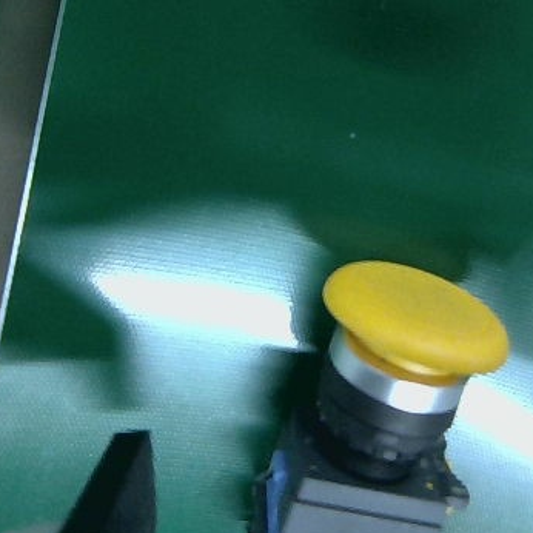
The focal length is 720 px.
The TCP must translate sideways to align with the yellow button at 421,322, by 0.9 cm right.
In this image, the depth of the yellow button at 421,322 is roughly 13.9 cm.
